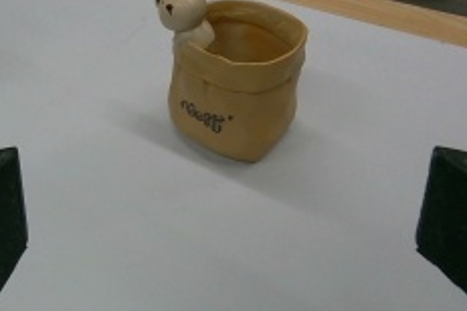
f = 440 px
the tan bear-topped pouch at (231,99) measured width - 72 mm
depth reading for the tan bear-topped pouch at (231,99) - 250 mm
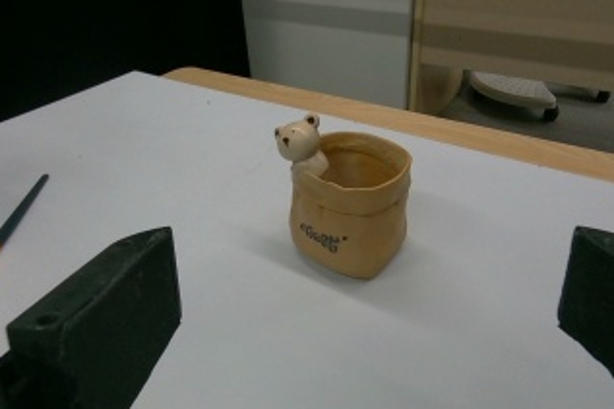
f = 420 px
depth reading for the tan bear-topped pouch at (347,221) - 262 mm
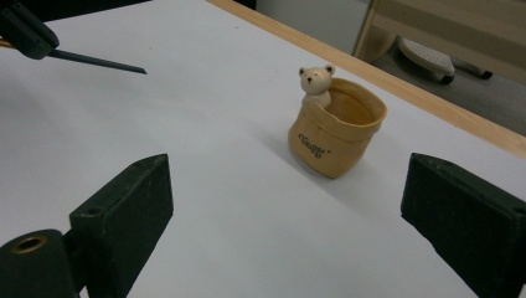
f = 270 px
depth reading for the tan bear-topped pouch at (331,132) - 246 mm
